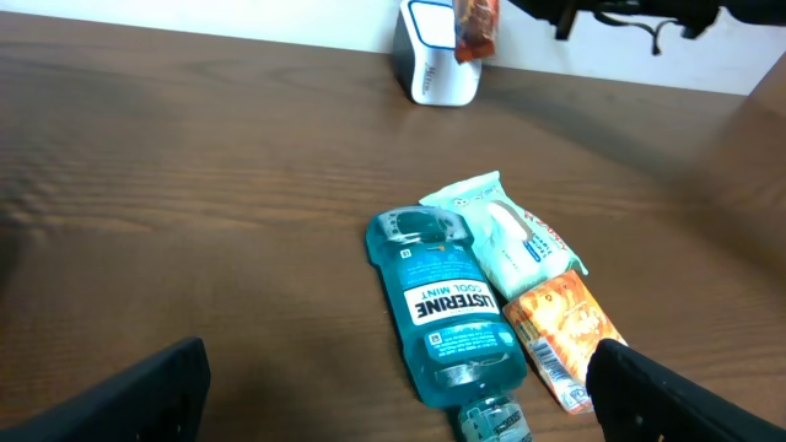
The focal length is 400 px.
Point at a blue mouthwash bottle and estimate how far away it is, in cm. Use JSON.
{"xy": [462, 350], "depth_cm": 21.2}
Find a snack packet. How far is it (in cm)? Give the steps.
Location: (560, 323)
Endpoints: (536, 366), (606, 316)
Size in the image = √((606 − 536)² + (366 − 316)²) = 86 px
Real size ≈ 5.3 cm
Depth = focal length × real size / size in the image = 400 × 5.3 / 86 = 24.7 cm
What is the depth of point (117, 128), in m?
0.339
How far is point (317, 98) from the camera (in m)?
0.446
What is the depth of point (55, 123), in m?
0.328
